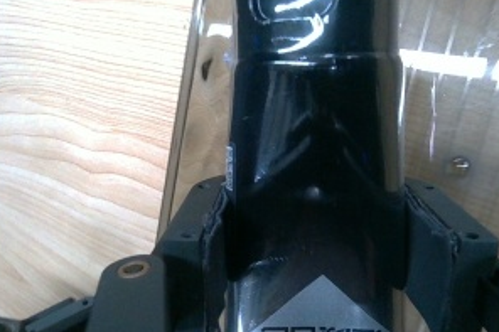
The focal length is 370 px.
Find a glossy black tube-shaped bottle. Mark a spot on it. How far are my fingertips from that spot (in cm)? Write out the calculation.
Where the fingertips would meet: pixel (309, 204), depth: about 11.2 cm
Glossy black tube-shaped bottle: pixel (314, 219), depth: about 8.3 cm
Ahead = object depth - fingertip depth = 8.3 - 11.2 = -2.9 cm
Right of the fingertips: about -0.1 cm
Down from the fingertips: about 0.2 cm
Distance = sqrt(ahead^2 + right^2 + down^2) = sqrt((-2.9)^2 + (-0.1)^2 + 0.2^2) = 2.9 cm
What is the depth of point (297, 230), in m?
0.083
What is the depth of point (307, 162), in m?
0.082
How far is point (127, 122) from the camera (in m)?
0.217
